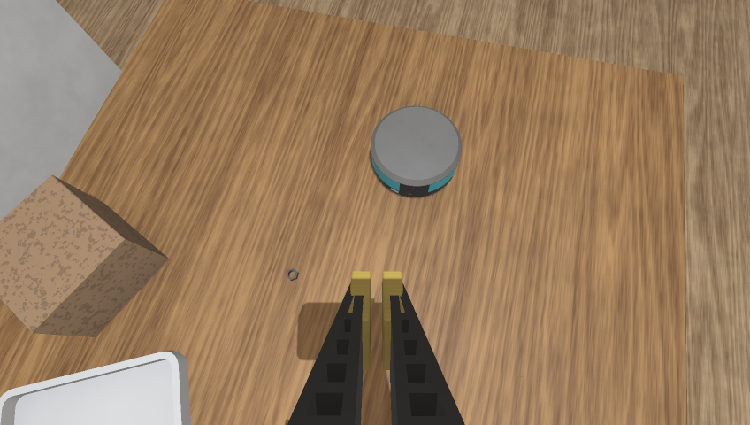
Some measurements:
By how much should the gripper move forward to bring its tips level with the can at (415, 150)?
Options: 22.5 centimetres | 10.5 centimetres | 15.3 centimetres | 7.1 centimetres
22.5 centimetres
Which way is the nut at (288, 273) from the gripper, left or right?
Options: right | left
left
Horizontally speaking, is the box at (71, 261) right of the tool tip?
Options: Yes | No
No
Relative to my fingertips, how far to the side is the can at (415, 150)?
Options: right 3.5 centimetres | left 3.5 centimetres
right 3.5 centimetres
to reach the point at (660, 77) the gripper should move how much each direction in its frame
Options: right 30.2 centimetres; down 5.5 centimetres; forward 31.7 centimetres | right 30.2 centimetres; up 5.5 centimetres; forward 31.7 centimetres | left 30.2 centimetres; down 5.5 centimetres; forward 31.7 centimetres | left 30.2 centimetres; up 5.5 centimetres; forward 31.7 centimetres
right 30.2 centimetres; up 5.5 centimetres; forward 31.7 centimetres
